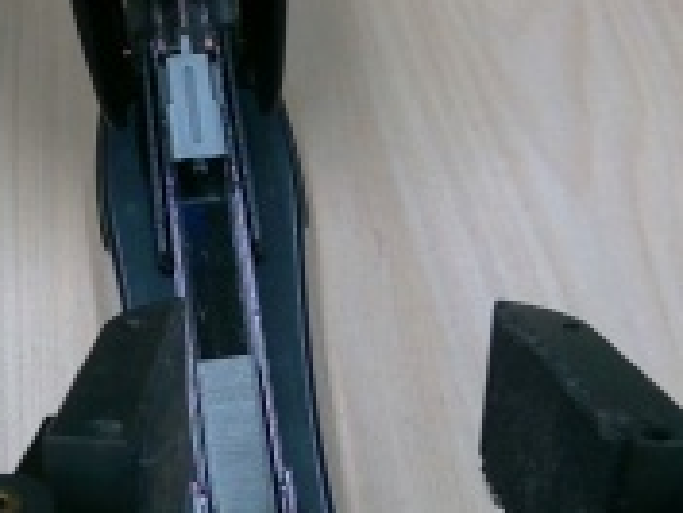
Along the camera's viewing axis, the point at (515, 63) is 26.2 cm out.
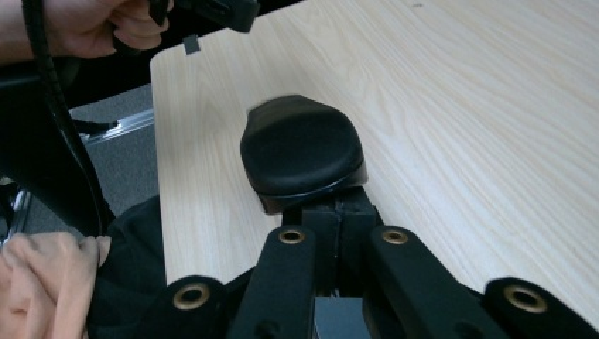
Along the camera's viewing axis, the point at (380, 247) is 7.0 cm out.
